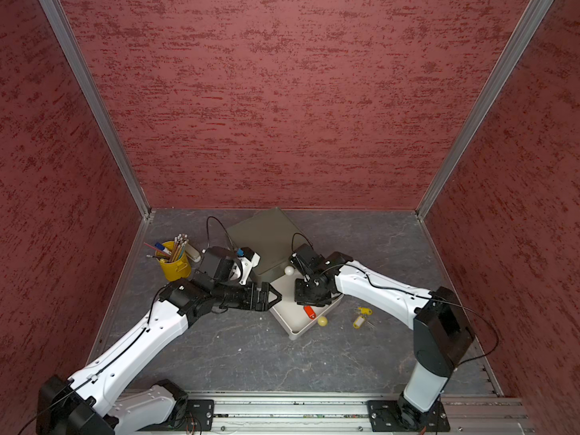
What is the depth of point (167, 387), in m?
0.664
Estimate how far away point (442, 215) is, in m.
1.142
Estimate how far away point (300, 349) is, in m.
0.868
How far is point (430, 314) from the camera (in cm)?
46.6
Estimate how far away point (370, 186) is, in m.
1.177
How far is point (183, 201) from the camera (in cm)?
124.1
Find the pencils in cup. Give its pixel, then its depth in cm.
(172, 255), 93.7 cm
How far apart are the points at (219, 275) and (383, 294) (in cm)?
32.1
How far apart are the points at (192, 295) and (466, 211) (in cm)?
96.7
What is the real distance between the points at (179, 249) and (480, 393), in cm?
96.1
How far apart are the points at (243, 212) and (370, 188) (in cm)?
53.4
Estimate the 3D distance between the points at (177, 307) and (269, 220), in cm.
47.0
